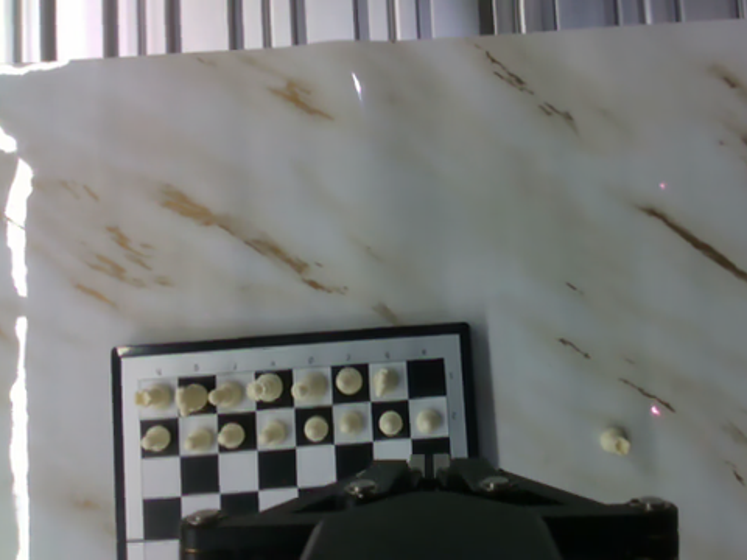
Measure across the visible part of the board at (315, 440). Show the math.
Physical size: about 21.1 cm
Opposite edges: (116, 455), (475, 429)
Size in the image = sqrt((475 - 116)^2 + (455 - 429)^2) = 360 px
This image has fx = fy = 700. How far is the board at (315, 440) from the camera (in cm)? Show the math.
Distance from the camera = focal length * physical size / size in the image = 700 * 21.1 / 360 = 41.0 cm
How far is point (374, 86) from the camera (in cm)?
44.7
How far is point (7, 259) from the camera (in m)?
0.44
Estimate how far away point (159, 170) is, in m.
0.44
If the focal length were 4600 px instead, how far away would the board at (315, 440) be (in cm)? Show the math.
Distance from the camera = focal length * physical size / size in the image = 4600 * 21.1 / 360 = 269.6 cm
